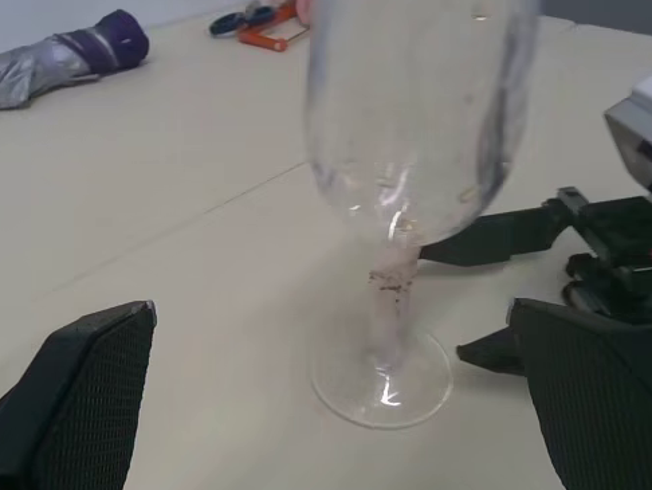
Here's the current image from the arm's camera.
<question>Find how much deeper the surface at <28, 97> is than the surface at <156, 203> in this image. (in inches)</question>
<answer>5.0</answer>
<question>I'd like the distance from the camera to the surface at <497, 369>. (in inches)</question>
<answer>9.4</answer>
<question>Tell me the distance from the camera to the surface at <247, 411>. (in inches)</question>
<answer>9.0</answer>
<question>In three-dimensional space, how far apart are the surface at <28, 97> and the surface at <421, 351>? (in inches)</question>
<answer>17.3</answer>
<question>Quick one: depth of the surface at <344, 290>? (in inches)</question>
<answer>11.4</answer>
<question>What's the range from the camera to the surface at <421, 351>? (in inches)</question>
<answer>10.1</answer>
